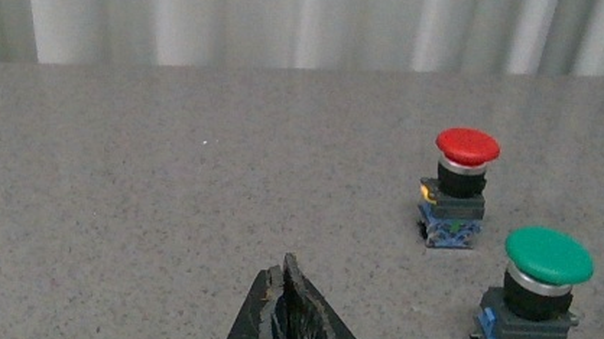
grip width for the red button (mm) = 36
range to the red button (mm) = 352
